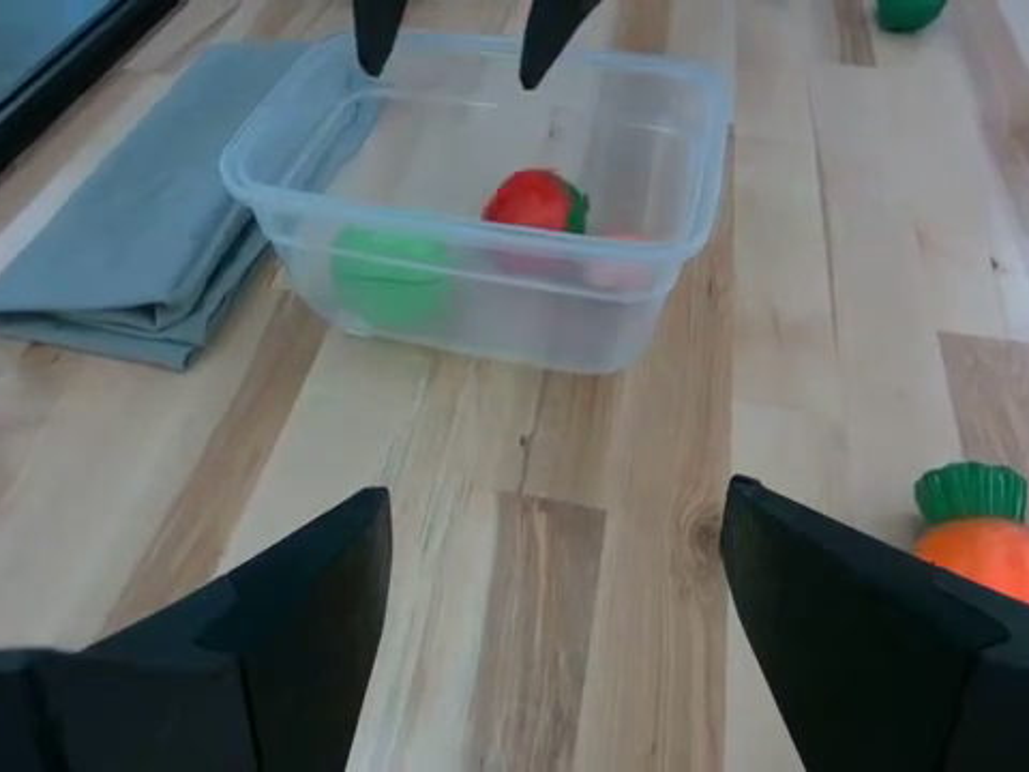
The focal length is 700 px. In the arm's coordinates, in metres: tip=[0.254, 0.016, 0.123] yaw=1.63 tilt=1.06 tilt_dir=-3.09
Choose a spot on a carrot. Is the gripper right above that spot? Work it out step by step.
Carrot: at (978, 543)
Spot straight below the gripper: (519, 741)
Gap right in the picture ≈ 0.140 m
Gap up in the picture ≈ 0.045 m
Picture right, in the arm's axes = (cos(yaw), sin(yaw)) = (cos(1.63), sin(1.63)) = (-0.059, 0.998)
Picture up, in the arm's axes = (-sin(yaw), cos(yaw)) = (-0.998, -0.059)
Move = gap right · picture right + gap up · picture up = 0.140 · (-0.059, 0.998) + 0.045 · (-0.998, -0.059) = (-0.053, 0.137) m
New position = tip + move = (0.254, 0.016) + (-0.053, 0.137) = (0.201, 0.153) m
Length of the move = √((-0.053)² + 0.137²) = 0.147 m
Lined up (within 0.02 m)? 0.147 ≥ 0.02, so no
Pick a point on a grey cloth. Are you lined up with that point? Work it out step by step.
Grey cloth: at (121, 286)
Spot straight below the gripper: (519, 741)
Gap right in the picture ≈ -0.168 m
Gap up in the picture ≈ 0.174 m
Picture right, in the arm's axes = (cos(yaw), sin(yaw)) = (cos(1.63), sin(1.63)) = (-0.059, 0.998)
Picture up, in the arm's axes = (-sin(yaw), cos(yaw)) = (-0.998, -0.059)
Move = gap right · picture right + gap up · picture up = -0.168 · (-0.059, 0.998) + 0.174 · (-0.998, -0.059) = (-0.164, -0.178) m
New position = tip + move = (0.254, 0.016) + (-0.164, -0.178) = (0.090, -0.162) m
Length of the move = √((-0.164)² + (-0.178)²) = 0.242 m
Lined up (within 0.02 m)? 0.242 ≥ 0.02, so no
